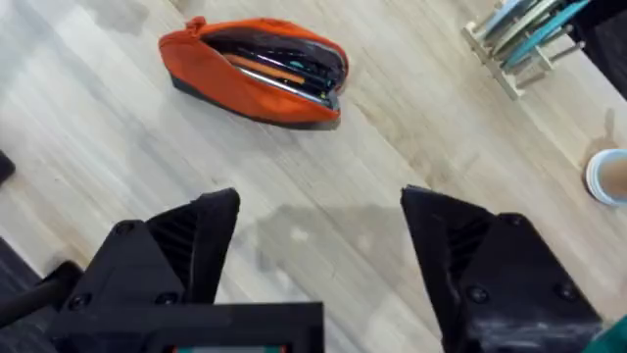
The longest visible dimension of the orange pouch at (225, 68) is 9 inches.
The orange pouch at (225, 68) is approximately 4 inches in width.
